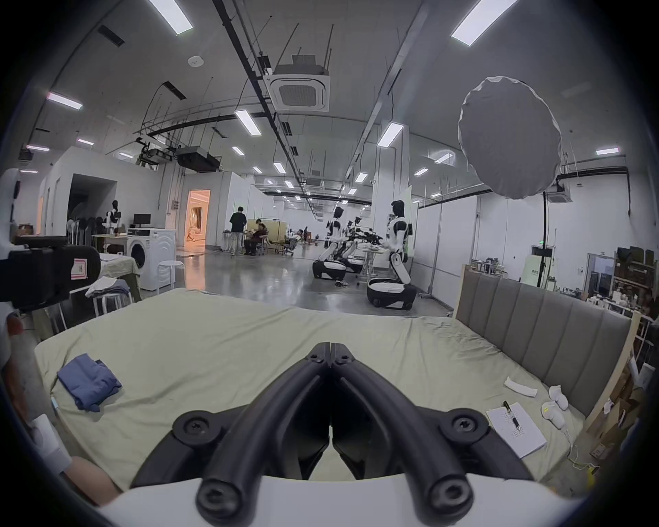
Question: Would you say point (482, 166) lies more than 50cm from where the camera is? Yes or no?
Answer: yes

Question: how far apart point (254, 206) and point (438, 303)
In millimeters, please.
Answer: 7705mm

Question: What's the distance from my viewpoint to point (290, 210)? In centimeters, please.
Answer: 804.9cm

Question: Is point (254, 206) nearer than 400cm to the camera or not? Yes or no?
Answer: no

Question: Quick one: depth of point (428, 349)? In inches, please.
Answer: 30.0in

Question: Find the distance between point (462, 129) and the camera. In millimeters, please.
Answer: 1005mm

